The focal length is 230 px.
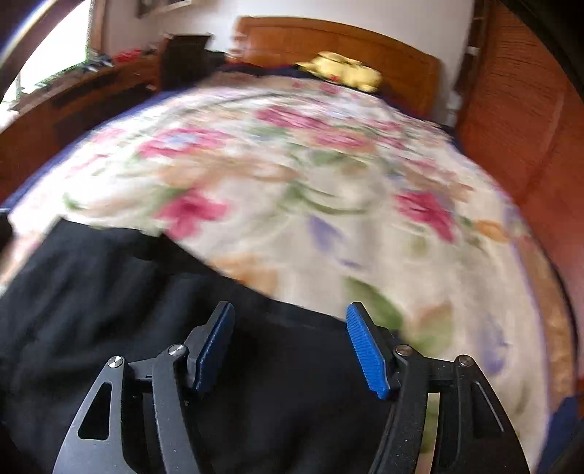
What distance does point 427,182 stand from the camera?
427mm

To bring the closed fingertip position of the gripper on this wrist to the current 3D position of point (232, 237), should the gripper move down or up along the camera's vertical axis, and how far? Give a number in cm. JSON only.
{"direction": "up", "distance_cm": 5.5}

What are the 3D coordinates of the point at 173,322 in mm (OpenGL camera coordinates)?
(-85, -50, -146)

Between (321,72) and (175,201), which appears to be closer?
(175,201)

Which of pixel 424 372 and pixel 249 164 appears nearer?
pixel 424 372

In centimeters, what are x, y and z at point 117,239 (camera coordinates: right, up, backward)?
(-16.9, 1.4, -17.7)

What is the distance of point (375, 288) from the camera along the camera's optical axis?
0.756ft

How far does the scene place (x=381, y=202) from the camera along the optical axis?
349mm

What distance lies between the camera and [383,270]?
0.817 ft

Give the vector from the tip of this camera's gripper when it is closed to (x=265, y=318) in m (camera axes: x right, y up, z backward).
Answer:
(-0.021, -0.017, -0.054)

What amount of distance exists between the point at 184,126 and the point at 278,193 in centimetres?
39.5

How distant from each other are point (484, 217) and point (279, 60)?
1398mm

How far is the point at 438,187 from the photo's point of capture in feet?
1.368

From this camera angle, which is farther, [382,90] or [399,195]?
[382,90]

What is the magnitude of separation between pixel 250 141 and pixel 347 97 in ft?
2.514

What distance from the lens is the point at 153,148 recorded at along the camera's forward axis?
1.274ft

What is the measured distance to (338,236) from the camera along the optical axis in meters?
0.280

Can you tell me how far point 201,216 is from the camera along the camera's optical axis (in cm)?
27.0

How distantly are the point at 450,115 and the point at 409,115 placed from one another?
0.486 metres

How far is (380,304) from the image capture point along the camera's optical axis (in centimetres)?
21.7

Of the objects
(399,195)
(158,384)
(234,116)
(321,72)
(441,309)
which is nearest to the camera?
(158,384)

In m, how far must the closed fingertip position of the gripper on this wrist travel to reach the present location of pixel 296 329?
0.058

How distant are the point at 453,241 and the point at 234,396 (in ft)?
1.217

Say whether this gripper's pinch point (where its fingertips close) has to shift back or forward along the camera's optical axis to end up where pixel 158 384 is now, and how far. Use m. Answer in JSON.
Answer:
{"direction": "back", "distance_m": 0.074}

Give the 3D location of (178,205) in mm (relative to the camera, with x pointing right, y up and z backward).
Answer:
(-150, 66, -277)

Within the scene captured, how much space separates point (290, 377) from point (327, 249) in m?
0.154

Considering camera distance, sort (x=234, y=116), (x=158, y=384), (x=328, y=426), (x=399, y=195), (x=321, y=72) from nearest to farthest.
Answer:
(x=158, y=384), (x=328, y=426), (x=399, y=195), (x=234, y=116), (x=321, y=72)
